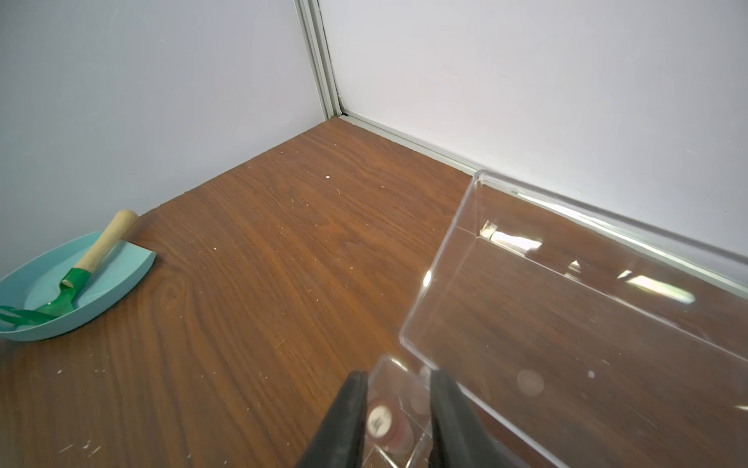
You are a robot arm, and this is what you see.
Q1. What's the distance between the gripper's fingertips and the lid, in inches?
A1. about 9.2 inches

